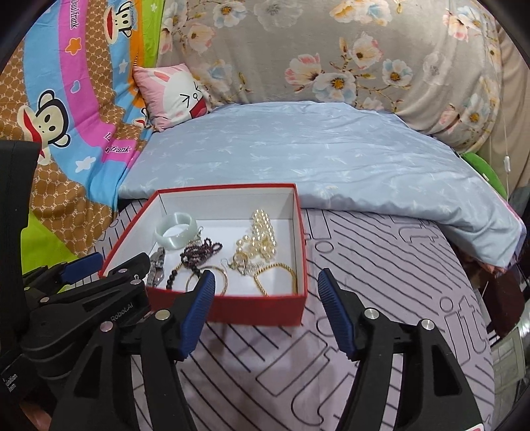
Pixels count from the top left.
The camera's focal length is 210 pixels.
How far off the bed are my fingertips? around 3.9 inches
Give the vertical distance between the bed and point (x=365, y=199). around 1.0 inches
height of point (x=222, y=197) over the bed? around 1.6 inches
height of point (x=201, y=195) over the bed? around 1.8 inches
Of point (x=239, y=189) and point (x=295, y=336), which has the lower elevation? point (x=295, y=336)
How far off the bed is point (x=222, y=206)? around 1.0 inches
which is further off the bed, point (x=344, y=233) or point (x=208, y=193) point (x=208, y=193)
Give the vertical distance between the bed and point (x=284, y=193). around 1.8 inches
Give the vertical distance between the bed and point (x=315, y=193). around 1.2 inches
